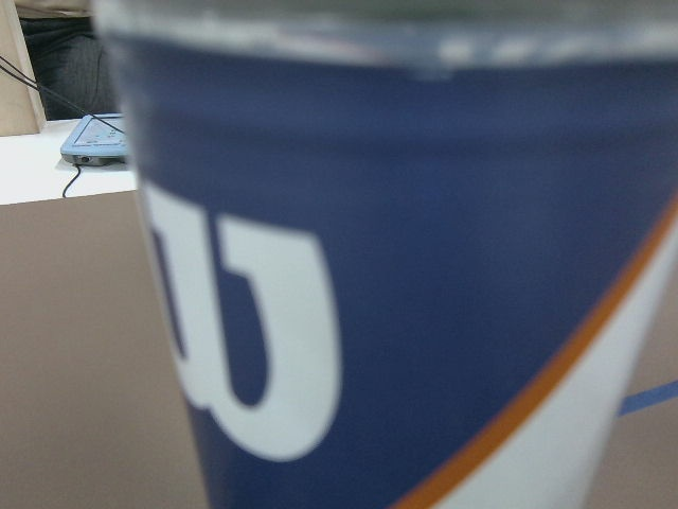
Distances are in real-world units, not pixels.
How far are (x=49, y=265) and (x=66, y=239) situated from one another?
4.4 cm

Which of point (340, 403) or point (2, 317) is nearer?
point (340, 403)

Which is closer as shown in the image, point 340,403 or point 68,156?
point 340,403

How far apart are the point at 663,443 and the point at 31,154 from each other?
1.014 meters

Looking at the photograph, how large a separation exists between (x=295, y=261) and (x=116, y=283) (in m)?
0.286

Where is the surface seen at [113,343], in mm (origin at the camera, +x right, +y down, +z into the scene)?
(-150, 58, 328)

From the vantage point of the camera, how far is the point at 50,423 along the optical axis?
271mm

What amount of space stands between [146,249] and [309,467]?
0.322m

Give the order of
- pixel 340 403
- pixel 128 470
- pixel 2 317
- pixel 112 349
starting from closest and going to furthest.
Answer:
pixel 340 403 → pixel 128 470 → pixel 112 349 → pixel 2 317

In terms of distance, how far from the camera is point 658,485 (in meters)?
0.248

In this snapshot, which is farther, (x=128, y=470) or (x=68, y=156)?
(x=68, y=156)

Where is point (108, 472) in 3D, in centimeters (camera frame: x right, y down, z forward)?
(-11.6, 10.9, 24.7)

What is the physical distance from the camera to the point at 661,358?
1.077 feet

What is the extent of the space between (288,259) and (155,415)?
7.08 inches

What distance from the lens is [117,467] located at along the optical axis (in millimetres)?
250

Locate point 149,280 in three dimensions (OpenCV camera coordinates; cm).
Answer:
(-15.0, 1.9, 38.9)

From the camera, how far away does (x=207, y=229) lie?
6.91 inches

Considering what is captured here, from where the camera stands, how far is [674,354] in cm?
33.2

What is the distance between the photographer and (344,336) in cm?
14.3

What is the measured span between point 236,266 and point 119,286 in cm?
26.2

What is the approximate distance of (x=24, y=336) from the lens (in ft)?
1.085

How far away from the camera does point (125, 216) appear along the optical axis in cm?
47.8

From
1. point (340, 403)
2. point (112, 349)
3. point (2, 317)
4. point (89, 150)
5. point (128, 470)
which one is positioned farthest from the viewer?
point (89, 150)
